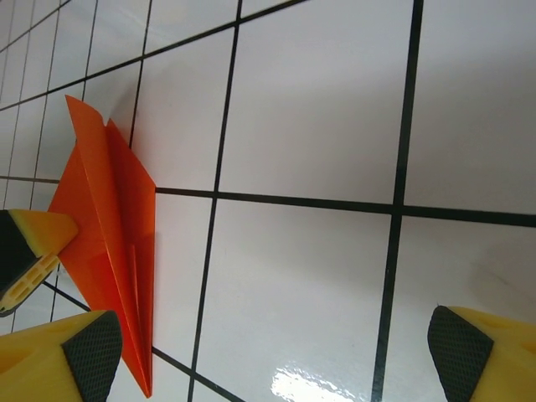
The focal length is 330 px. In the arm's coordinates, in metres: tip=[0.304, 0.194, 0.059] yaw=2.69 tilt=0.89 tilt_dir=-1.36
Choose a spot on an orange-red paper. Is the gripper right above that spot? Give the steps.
Orange-red paper: at (105, 190)
Where the gripper would land: (350, 308)
Gap right in the picture ≈ -0.163 m
Gap up in the picture ≈ 0.072 m
Picture right, in the arm's axes = (cos(yaw), sin(yaw)) = (cos(2.69), sin(2.69)) = (-0.900, 0.436)
Picture up, in the arm's axes = (-sin(yaw), cos(yaw)) = (-0.436, -0.900)
Move = gap right * picture right + gap up * picture up = -0.163 * (-0.900, 0.436) + 0.072 * (-0.436, -0.900) = (0.115, -0.136) m
New position = tip + move = (0.304, 0.194) + (0.115, -0.136) = (0.419, 0.058) m
Length of the move = sqrt(0.115^2 + (-0.136)^2) = 0.178 m
Lined up (within 0.02 m)? 0.178 >= 0.02, so no
